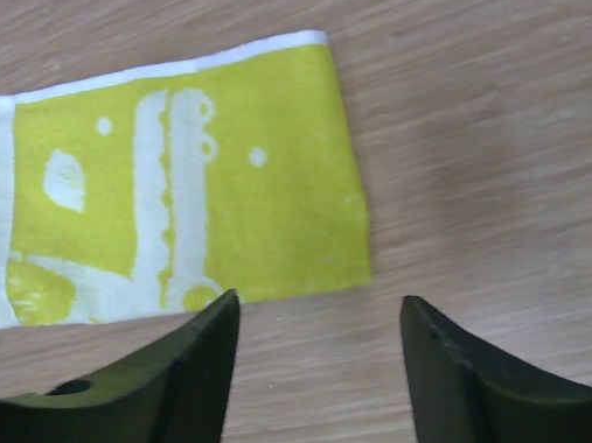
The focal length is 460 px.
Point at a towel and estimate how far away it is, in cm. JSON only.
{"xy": [144, 190], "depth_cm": 25.7}
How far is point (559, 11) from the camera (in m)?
0.211
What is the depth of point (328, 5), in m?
0.235
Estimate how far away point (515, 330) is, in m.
0.236
